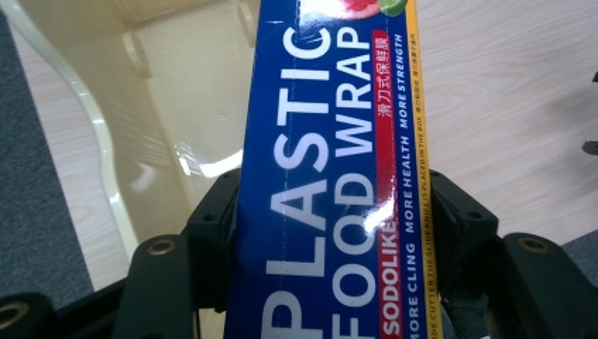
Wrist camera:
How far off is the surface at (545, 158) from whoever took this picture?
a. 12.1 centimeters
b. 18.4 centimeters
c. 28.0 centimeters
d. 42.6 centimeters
d
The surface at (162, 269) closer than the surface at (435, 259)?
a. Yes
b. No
a
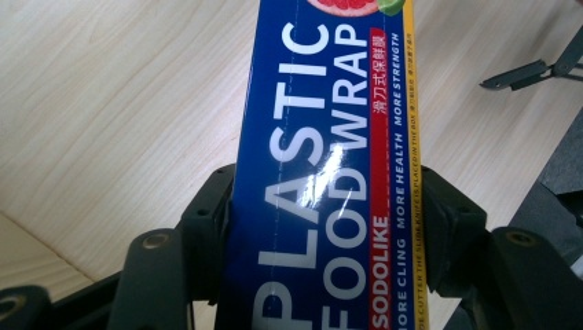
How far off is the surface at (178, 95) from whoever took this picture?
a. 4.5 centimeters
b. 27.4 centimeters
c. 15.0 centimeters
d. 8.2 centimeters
b
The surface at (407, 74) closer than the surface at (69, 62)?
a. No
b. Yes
b
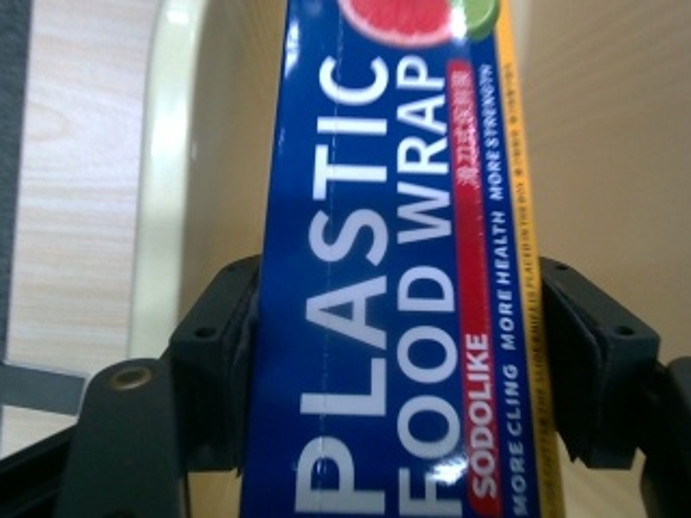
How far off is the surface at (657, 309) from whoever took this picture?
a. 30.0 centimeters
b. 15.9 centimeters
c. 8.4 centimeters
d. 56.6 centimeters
b
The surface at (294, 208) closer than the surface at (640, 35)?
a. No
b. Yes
b
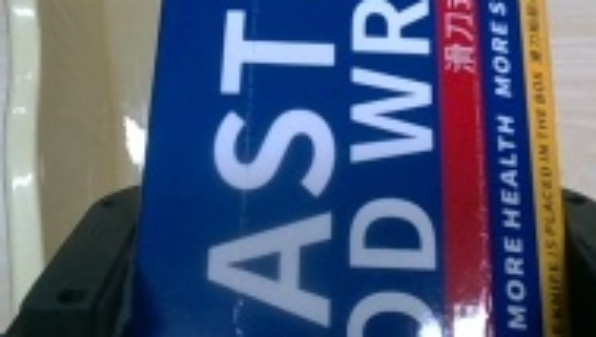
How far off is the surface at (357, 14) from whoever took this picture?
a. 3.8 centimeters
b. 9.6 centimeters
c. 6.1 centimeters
b
